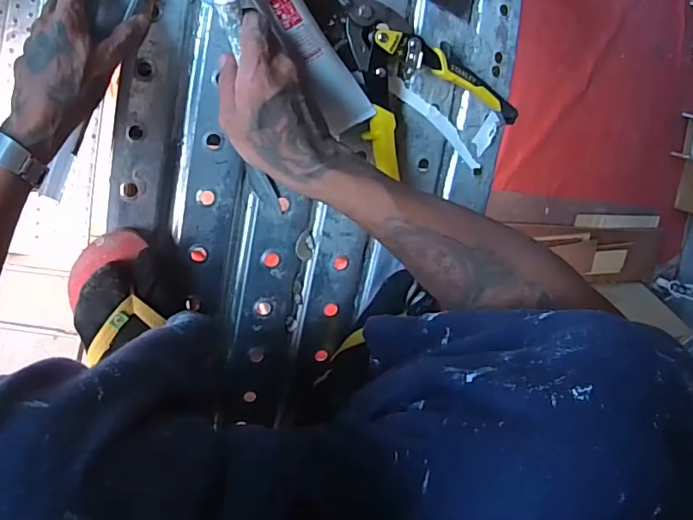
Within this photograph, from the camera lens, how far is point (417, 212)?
357mm

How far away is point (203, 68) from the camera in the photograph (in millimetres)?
412

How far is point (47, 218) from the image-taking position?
165.1 cm

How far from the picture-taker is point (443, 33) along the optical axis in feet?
1.537

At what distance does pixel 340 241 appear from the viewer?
0.514m

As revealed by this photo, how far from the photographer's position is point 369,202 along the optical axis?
364mm

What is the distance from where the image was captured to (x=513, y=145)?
3.755 meters
